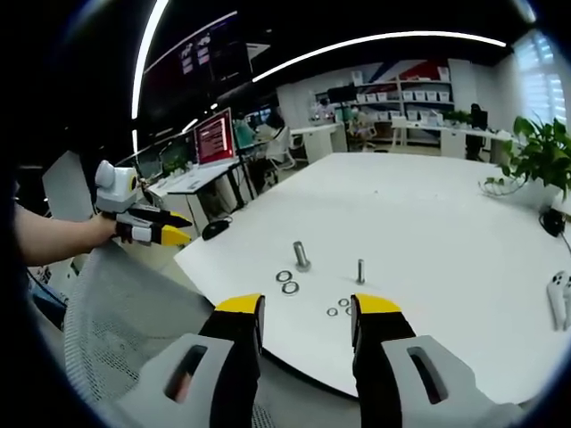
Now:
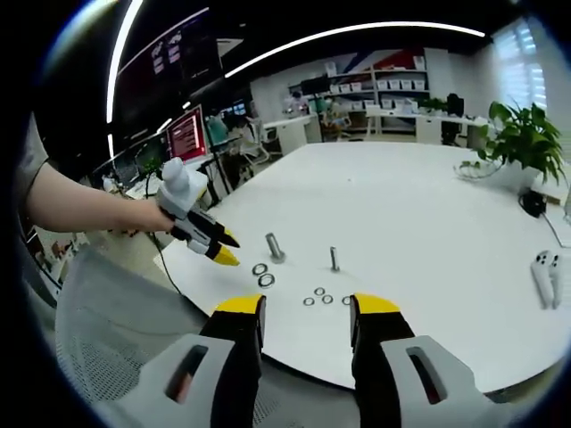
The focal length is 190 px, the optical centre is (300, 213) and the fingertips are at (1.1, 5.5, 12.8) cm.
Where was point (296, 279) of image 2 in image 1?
[321, 289]
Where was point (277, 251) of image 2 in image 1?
[303, 260]
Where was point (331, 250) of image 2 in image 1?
[359, 262]
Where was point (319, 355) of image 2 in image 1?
[335, 364]
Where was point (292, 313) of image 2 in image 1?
[312, 322]
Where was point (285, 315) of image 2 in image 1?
[304, 323]
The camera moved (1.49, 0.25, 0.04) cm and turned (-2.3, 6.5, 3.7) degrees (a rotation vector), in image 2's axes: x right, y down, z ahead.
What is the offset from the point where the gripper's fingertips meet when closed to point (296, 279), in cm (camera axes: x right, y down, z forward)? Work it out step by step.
Same point in image 1: (321, 289)
Lens distortion: small
Corrected for the turn = (321, 289) rotated by (2.3, -6.5, -3.7) degrees = (304, 279)
Parallax in x = 304 − 296 = 8 px, too small to triangulate
Depth by eye ≈ 34.5 cm
Right of the camera ≈ -0.7 cm
Down from the camera ≈ 12.6 cm
Offset = (right, down, depth) − fingertips = (-0.7, 12.6, 34.5) − (1.1, 5.5, 12.8) = (-1.8, 7.1, 21.7) cm
Between the fingers? no
